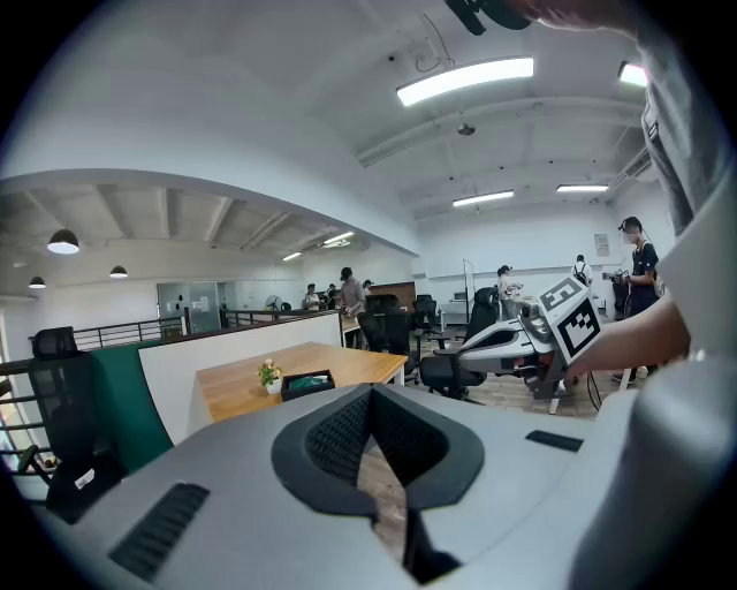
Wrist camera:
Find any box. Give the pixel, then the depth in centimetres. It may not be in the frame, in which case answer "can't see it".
column 308, row 384, 62cm
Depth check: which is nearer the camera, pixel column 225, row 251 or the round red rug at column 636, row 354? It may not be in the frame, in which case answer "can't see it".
can't see it
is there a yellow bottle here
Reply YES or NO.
NO
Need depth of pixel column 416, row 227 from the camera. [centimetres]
480
